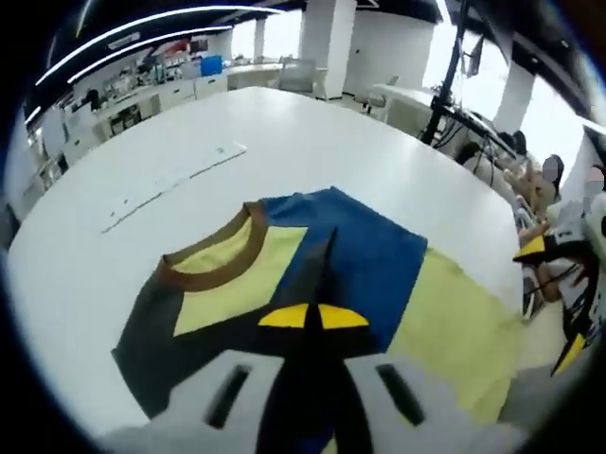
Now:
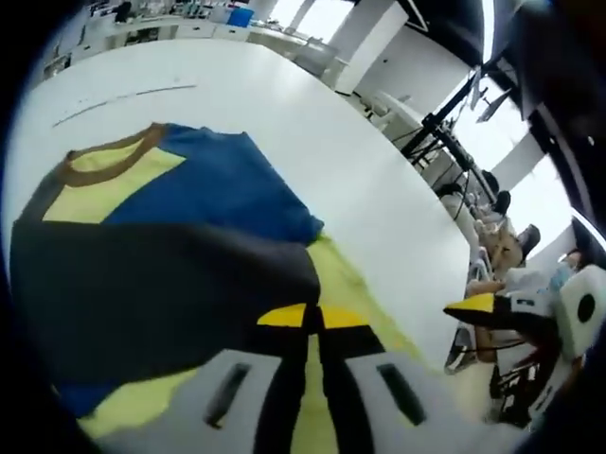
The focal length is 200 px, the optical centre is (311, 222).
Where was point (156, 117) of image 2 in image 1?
[239, 195]
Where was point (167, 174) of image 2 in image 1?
[300, 246]
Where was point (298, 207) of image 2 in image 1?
[407, 234]
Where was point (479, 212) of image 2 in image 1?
[503, 162]
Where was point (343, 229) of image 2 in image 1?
[433, 236]
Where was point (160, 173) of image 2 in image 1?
[296, 247]
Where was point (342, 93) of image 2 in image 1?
[334, 98]
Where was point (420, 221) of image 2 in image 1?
[471, 203]
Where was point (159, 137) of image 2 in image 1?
[264, 215]
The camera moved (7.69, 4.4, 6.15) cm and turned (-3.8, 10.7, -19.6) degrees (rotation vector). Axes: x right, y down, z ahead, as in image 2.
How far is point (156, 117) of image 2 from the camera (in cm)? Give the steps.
In image 1: (239, 195)
Lens distortion: too large to triangulate
Depth by eye: about 17.1 cm
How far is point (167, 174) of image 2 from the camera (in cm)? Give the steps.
In image 1: (300, 246)
Lens distortion: too large to triangulate
Depth by eye: about 14.2 cm
